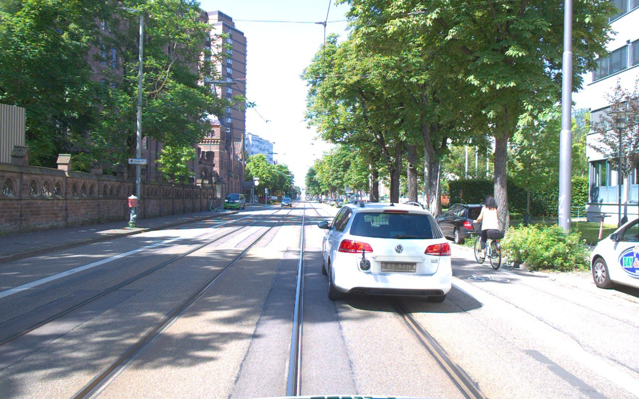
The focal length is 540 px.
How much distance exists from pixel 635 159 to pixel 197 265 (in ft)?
90.2

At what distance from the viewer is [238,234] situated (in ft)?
69.8

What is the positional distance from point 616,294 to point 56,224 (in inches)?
753

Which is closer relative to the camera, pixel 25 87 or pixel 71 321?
pixel 71 321

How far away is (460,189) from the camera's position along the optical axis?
37.9m

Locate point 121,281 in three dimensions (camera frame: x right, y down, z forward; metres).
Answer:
(-3.62, 1.44, 9.60)

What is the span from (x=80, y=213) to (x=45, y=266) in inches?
492

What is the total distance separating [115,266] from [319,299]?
5683mm

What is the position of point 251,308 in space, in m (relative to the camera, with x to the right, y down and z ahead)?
(-0.98, 1.44, 7.18)

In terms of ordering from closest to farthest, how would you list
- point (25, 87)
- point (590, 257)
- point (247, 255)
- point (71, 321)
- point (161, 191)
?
point (71, 321) → point (590, 257) → point (247, 255) → point (25, 87) → point (161, 191)

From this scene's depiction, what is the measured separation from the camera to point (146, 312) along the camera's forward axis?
6947 mm

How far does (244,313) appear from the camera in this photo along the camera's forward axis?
6.95 meters

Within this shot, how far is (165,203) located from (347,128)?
49.3 ft

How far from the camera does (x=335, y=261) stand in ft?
24.8

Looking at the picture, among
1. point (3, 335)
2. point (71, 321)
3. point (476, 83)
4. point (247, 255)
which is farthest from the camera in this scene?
point (476, 83)

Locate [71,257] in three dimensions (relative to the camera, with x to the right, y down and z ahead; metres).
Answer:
(-6.23, 1.44, 13.20)

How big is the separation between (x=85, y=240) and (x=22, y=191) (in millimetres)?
3132

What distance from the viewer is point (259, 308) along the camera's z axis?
7.32m

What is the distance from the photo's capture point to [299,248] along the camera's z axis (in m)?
15.6

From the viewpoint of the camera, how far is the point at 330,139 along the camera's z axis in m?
44.5

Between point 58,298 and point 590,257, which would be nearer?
point 58,298

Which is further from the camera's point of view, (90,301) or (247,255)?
(247,255)

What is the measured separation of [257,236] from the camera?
20.3m
